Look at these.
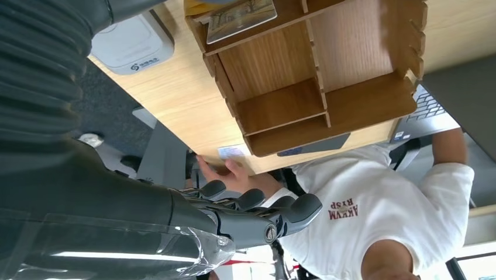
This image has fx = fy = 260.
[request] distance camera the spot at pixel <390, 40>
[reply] 11.9 in.
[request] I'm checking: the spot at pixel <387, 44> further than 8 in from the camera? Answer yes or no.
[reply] Yes.
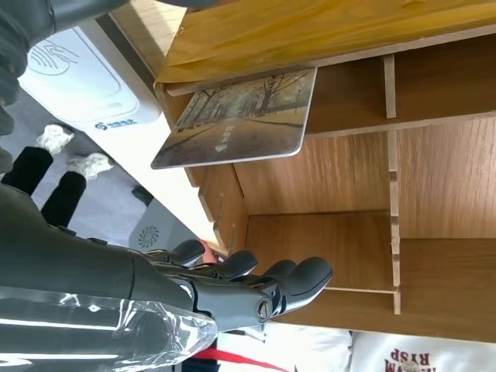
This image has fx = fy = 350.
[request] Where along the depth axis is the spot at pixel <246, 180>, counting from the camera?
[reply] 10.2 in.
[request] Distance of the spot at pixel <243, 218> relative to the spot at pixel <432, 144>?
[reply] 5.4 in.
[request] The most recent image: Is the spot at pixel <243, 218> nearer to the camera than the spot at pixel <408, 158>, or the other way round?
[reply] The spot at pixel <408, 158>.
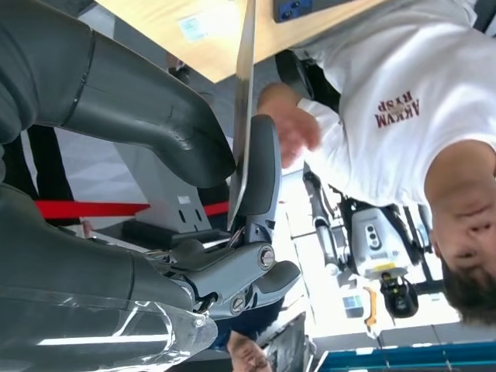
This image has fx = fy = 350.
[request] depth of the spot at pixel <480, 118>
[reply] 24.0 in.
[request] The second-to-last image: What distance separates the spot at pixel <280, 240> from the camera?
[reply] 10.2 in.
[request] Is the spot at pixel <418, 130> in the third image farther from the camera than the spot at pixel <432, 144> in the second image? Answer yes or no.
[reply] Yes.
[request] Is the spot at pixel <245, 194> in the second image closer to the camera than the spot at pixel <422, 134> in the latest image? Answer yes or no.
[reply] Yes.
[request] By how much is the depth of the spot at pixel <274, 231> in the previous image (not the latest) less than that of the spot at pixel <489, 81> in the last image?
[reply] 13.6 in.
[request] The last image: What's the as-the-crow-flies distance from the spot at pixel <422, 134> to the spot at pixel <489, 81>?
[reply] 5.4 in.
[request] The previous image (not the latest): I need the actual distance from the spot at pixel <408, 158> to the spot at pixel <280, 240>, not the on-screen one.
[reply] 4.1 in.
